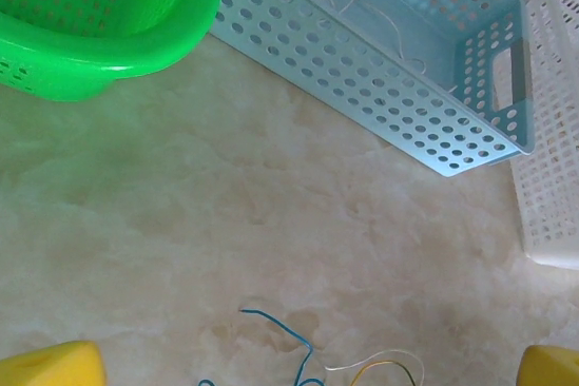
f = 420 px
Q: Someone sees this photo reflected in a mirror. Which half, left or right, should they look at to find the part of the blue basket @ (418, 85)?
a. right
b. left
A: b.
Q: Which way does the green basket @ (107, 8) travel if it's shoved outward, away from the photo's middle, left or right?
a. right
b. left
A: b.
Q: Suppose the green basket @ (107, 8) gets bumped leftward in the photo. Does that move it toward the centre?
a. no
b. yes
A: a.
